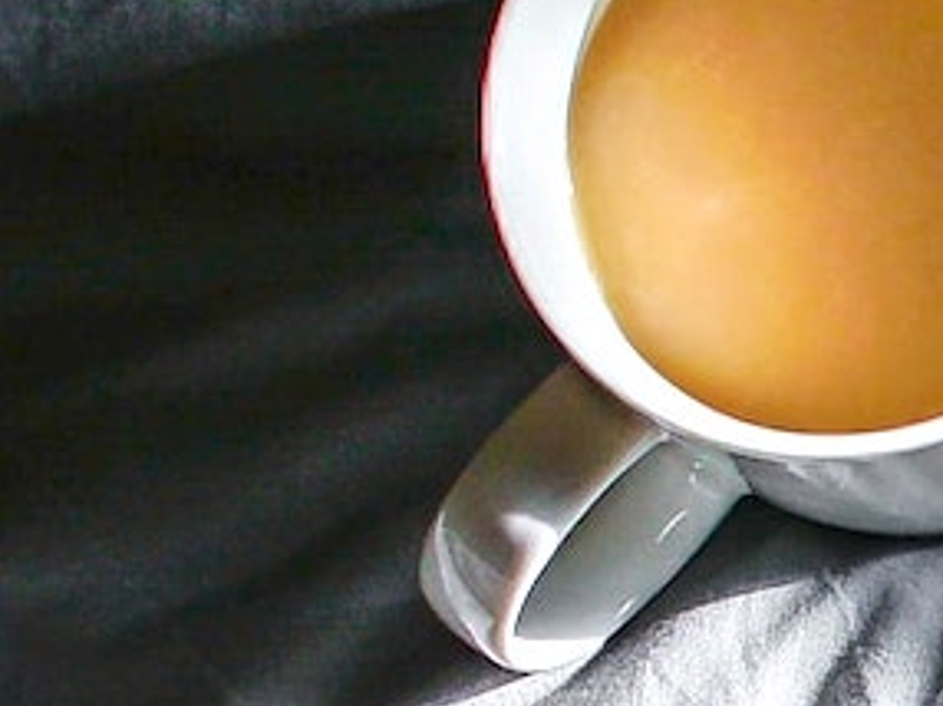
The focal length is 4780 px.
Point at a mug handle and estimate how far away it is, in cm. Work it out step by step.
Position in the image: (568, 526)
Opposite edges: (443, 621), (677, 440)
Apparent size = sqrt((677 - 443)^2 + (621 - 440)^2) = 296 px
Actual size: about 3.6 cm
Depth = focal length * actual size / apparent size = 4780 * 3.6 / 296 = 58.1 cm
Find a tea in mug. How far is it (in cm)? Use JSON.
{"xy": [855, 146], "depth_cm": 60.0}
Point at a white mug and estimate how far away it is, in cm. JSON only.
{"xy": [680, 453], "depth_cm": 59.6}
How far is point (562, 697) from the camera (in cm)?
60.1
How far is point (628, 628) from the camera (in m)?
0.611
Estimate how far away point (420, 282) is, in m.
0.639
